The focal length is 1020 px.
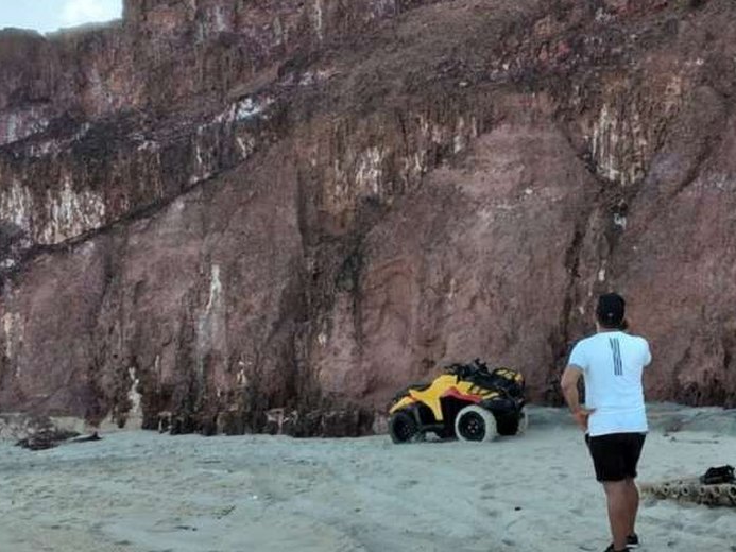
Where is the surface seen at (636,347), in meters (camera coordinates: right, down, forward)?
(1.79, 0.48, 6.77)

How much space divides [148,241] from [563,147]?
1209 cm

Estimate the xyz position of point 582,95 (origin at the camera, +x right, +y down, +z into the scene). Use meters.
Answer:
(4.78, -4.04, 22.68)

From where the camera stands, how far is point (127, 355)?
26525 millimetres

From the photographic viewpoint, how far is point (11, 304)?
30.2 metres

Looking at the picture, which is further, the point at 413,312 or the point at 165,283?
the point at 165,283

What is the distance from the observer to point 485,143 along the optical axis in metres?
23.4

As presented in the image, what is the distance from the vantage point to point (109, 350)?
27109mm

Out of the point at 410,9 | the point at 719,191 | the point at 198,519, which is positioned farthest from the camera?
the point at 410,9

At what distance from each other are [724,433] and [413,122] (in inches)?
497

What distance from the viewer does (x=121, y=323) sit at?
89.6ft

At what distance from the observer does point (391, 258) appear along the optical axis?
74.6ft

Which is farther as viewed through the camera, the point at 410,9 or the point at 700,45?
the point at 410,9

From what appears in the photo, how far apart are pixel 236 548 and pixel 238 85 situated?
24.7 metres

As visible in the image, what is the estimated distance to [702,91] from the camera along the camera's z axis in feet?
68.7

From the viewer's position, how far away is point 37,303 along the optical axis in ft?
97.0

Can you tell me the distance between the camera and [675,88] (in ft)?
70.2

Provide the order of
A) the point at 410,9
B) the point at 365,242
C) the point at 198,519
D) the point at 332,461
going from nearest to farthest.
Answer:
the point at 198,519
the point at 332,461
the point at 365,242
the point at 410,9

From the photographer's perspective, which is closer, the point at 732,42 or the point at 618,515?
the point at 618,515

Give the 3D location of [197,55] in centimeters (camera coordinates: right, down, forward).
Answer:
(-541, -697, 3227)

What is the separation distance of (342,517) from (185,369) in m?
16.4

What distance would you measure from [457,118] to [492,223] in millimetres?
3389

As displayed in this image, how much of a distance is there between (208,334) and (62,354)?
18.0 ft
